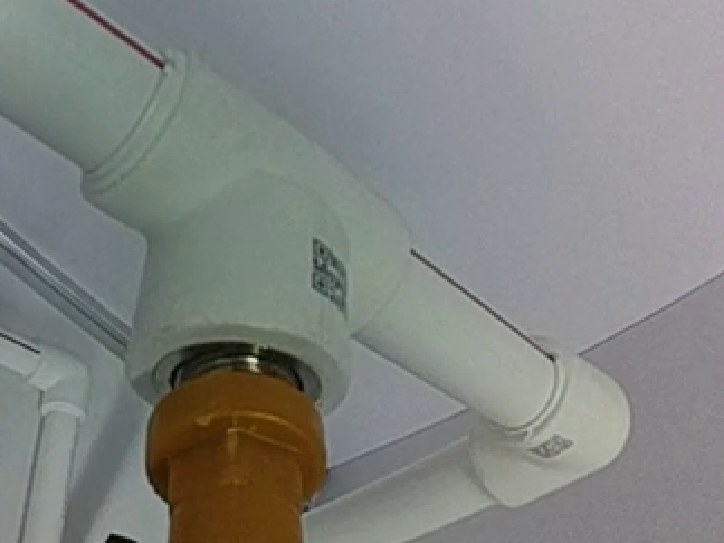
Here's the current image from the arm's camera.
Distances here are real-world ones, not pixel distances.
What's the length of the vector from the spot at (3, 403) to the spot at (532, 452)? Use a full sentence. Taking depth into account, the spot at (3, 403) and the spot at (532, 452) are 0.42 m apart.
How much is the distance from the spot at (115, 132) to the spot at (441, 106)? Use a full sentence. The segment joining the spot at (115, 132) and the spot at (441, 106) has a length of 0.39 m.
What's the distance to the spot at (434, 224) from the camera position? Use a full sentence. The camera's distance to the spot at (434, 224) comes out to 0.55 m.
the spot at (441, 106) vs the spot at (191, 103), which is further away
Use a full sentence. Comparing how far the spot at (441, 106) and the spot at (191, 103) are from the camera, the farther is the spot at (441, 106).
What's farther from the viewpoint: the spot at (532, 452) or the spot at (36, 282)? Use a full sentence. Looking at the spot at (532, 452) and the spot at (36, 282), the one further back is the spot at (36, 282).
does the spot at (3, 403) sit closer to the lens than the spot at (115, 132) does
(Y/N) N
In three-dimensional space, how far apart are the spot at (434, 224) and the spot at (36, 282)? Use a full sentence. distance from the spot at (434, 224) to the spot at (36, 282) is roughly 0.32 m
